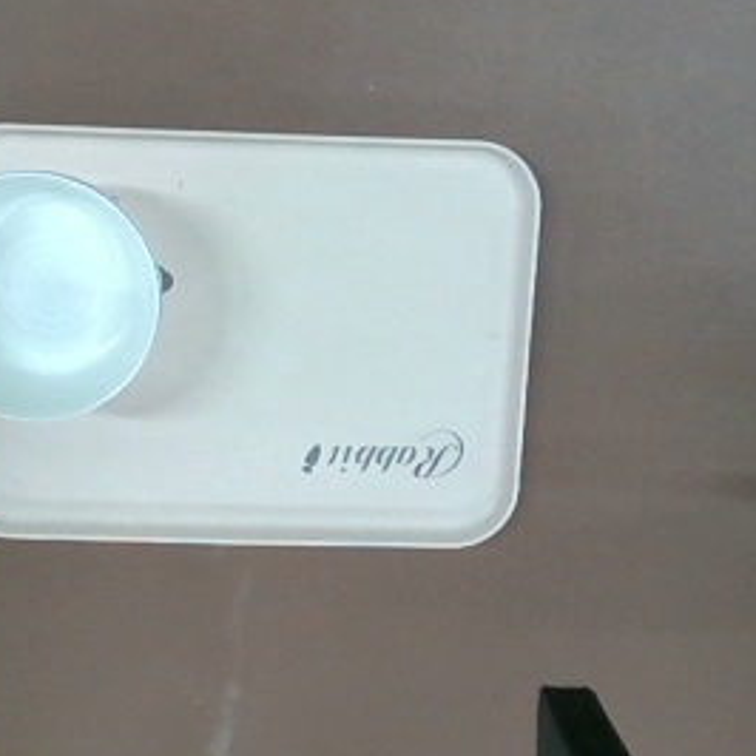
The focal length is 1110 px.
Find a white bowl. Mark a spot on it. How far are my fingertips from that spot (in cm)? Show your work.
Where the fingertips would meet: at (218, 713), depth ≈ 16.4 cm
White bowl: at (29, 271), depth ≈ 55.5 cm
Ahead = object depth - fingertip depth = 55.5 - 16.4 = 39.1 cm
Right of the fingertips ≈ -11.9 cm
Down from the fingertips ≈ -7.5 cm
Distance = √(ahead² + right² + down²) = √(39.1² + (-11.9)² + (-7.5)²) = 41.6 cm
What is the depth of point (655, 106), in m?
0.57
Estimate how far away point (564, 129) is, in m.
0.57
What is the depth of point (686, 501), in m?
0.61
